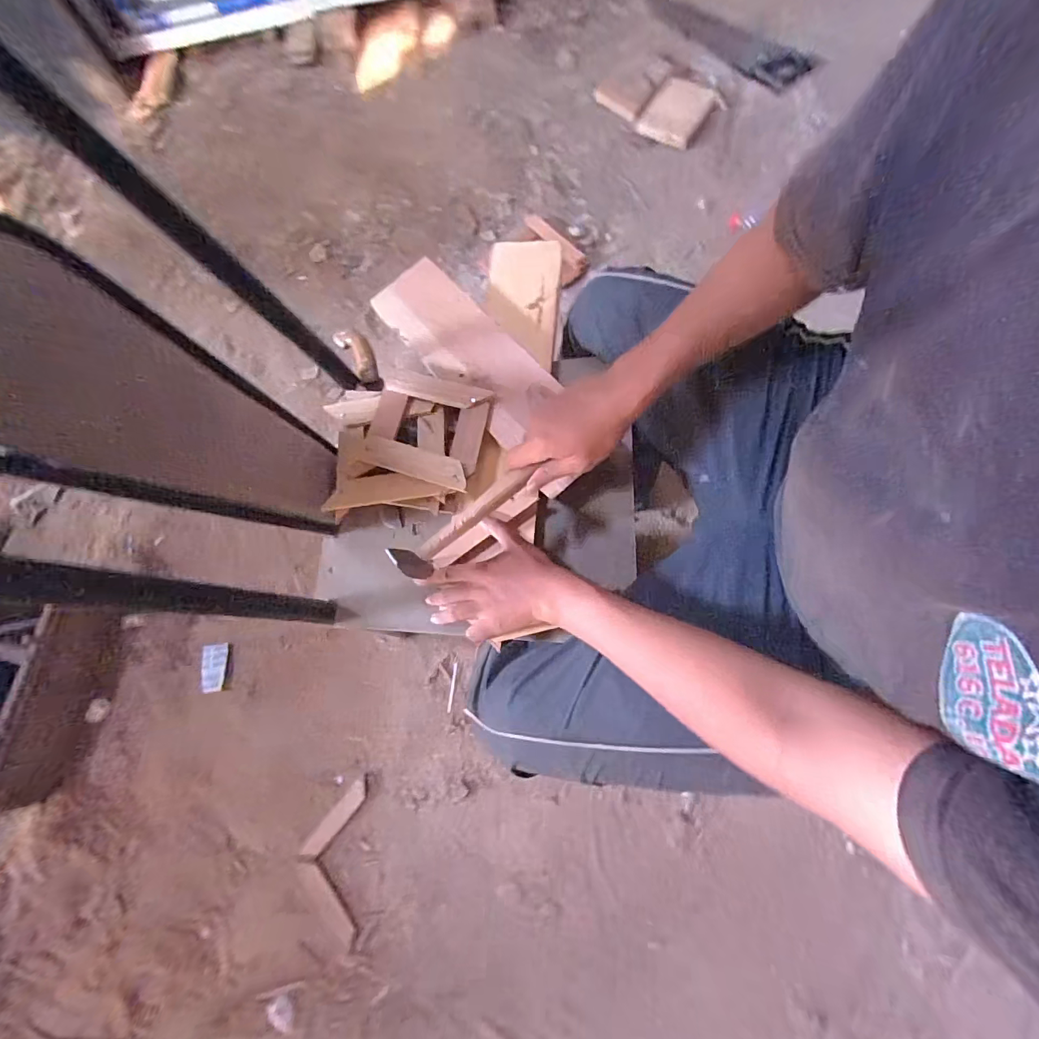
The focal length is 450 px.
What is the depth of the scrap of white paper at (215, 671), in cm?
103.3
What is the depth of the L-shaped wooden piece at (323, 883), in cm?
89.7
